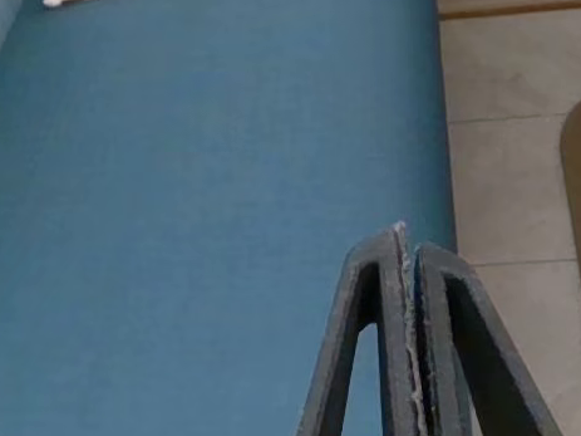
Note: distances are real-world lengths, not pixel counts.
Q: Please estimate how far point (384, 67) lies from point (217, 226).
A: About 26.4 cm, straight-line.
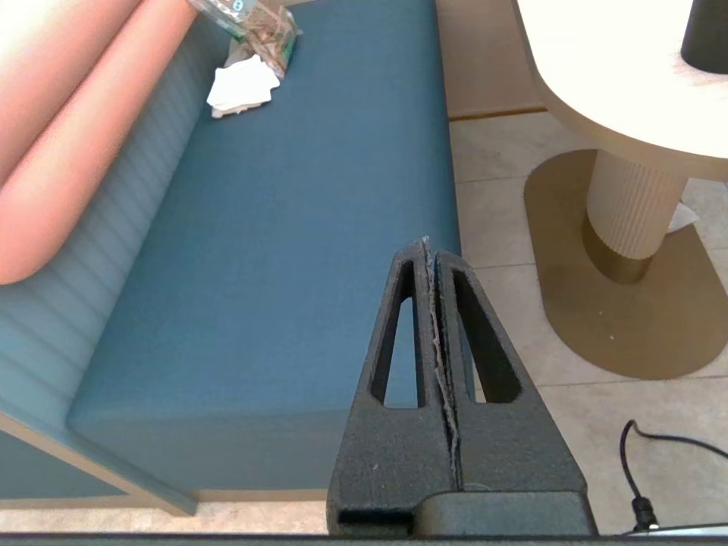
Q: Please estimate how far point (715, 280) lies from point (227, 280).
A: About 116.0 cm, straight-line.
